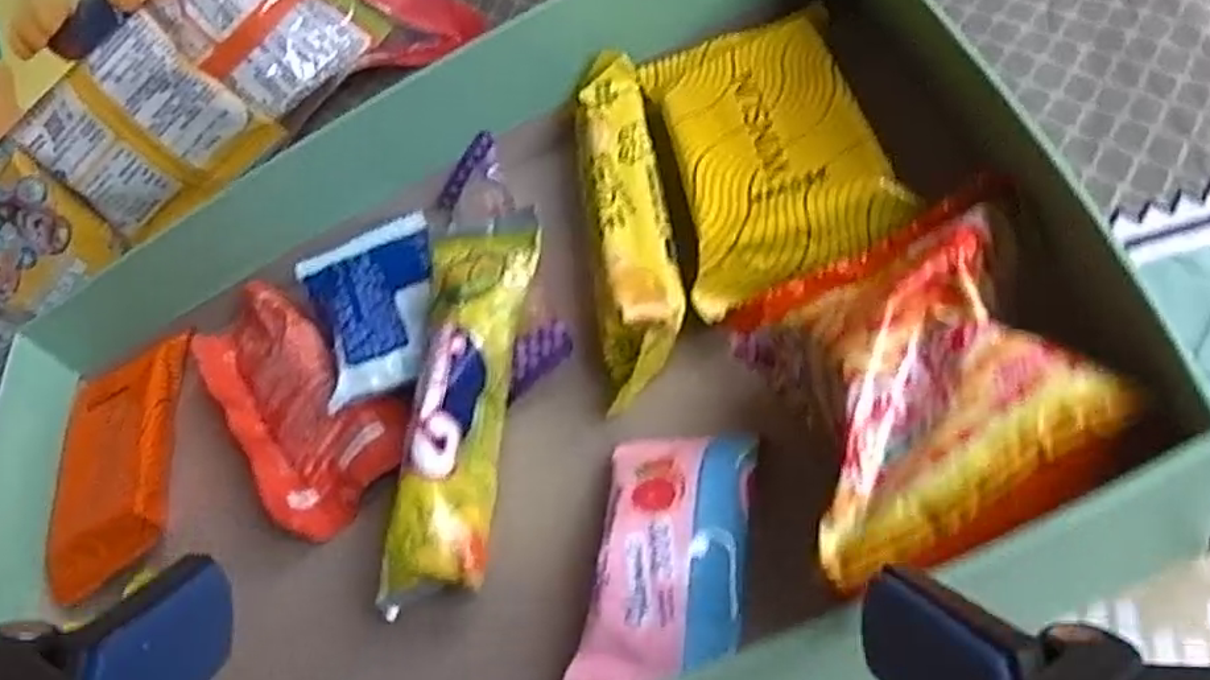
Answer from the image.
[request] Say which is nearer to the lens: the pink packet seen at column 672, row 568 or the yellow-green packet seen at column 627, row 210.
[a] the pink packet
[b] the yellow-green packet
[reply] [a]
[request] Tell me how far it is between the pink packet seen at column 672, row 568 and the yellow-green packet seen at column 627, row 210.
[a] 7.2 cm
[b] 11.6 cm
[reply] [b]
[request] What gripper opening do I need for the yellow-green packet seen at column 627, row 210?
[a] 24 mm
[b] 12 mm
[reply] [a]
